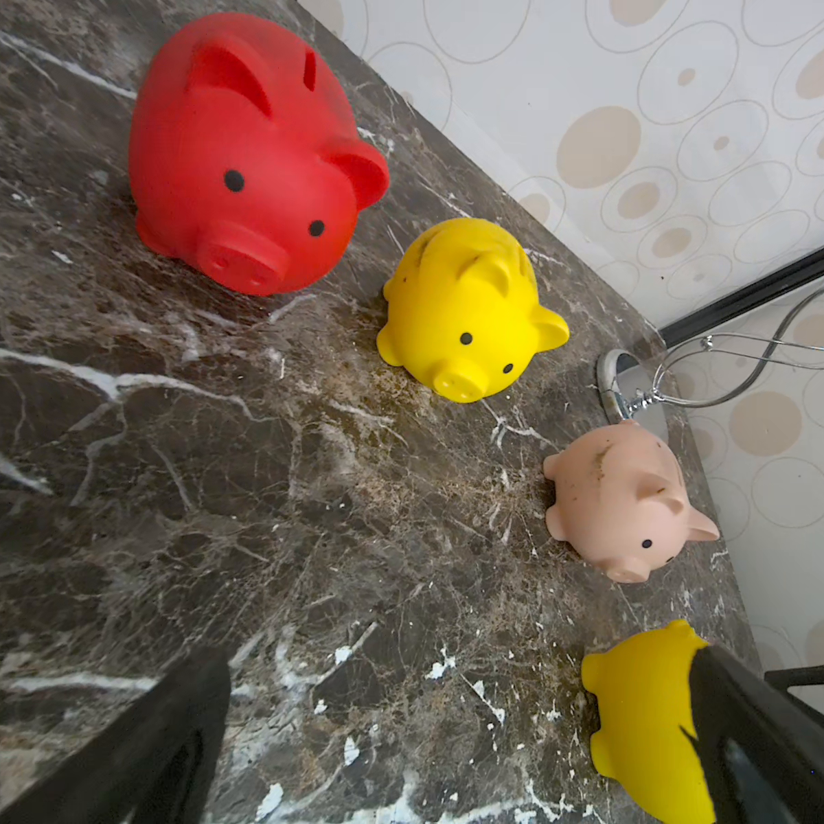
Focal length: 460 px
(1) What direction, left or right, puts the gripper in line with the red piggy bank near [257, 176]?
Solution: Left for the red piggy bank near [257, 176].
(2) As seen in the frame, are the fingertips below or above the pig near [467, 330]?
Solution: The fingertips appear below the pig near [467, 330] in the frame.
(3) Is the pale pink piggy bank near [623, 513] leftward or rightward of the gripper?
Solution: Going by the photo, right.
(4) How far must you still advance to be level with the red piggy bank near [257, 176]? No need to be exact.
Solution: 14 cm.
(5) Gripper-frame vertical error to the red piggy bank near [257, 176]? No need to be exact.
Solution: Move the gripper 8 cm up.
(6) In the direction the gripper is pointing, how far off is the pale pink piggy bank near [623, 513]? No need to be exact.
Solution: I'd say 21 cm.
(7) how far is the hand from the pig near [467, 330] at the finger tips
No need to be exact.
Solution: roughly 20 cm
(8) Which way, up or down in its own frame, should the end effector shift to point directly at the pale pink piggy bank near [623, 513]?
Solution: You'd move down.
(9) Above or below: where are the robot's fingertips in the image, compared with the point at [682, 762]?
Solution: In the image, the robot's fingertips are above the point at [682, 762].
